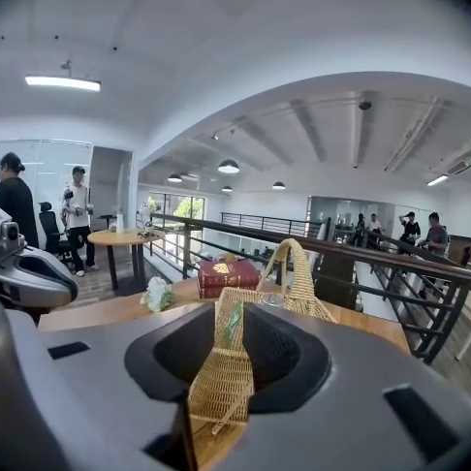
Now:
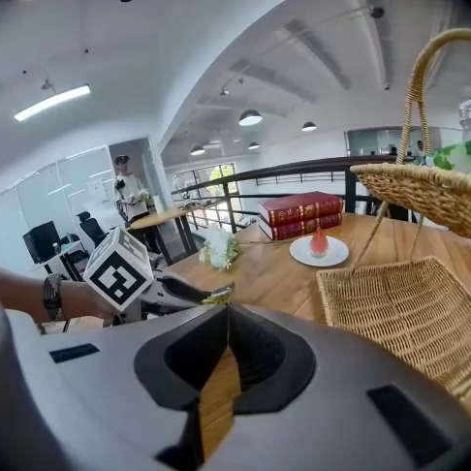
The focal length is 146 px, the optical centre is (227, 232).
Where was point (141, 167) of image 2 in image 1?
[117, 176]
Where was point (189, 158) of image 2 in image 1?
[165, 182]
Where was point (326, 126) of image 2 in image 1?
[294, 188]
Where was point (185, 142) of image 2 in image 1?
[167, 167]
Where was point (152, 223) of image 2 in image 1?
[108, 242]
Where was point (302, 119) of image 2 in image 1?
[275, 178]
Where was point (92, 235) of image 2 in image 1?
[47, 229]
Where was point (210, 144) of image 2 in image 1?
[188, 176]
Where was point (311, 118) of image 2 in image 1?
[282, 179]
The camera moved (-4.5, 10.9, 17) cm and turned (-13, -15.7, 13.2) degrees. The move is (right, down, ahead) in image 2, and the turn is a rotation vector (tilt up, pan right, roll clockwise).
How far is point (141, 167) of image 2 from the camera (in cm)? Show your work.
Same point in image 1: (117, 176)
Lens distortion: too large to triangulate
Estimated depth ≈ 307.4 cm
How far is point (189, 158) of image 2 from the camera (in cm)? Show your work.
Same point in image 1: (165, 182)
Lens distortion: too large to triangulate
Estimated depth ≈ 500.1 cm
